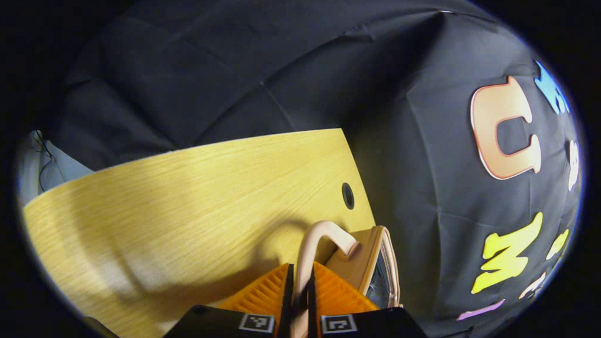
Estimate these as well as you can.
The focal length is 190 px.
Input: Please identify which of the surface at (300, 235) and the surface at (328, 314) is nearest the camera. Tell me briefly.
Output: Going with the surface at (328, 314).
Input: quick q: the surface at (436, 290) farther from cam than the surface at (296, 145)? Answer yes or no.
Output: Yes.
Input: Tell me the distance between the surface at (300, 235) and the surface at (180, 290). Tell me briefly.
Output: Roughly 0.129 m.
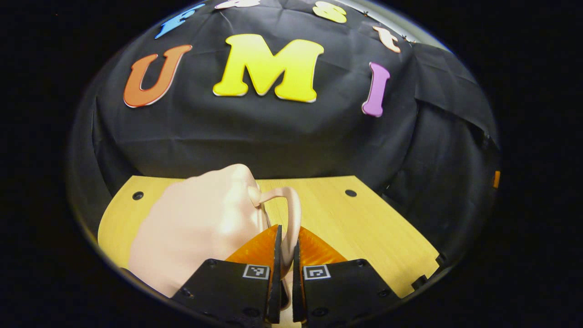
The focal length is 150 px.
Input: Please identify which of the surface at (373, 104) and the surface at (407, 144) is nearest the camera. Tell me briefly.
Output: Going with the surface at (373, 104).
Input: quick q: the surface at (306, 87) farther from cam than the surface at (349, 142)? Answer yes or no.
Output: No.
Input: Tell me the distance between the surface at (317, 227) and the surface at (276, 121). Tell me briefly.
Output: Roughly 0.392 m.
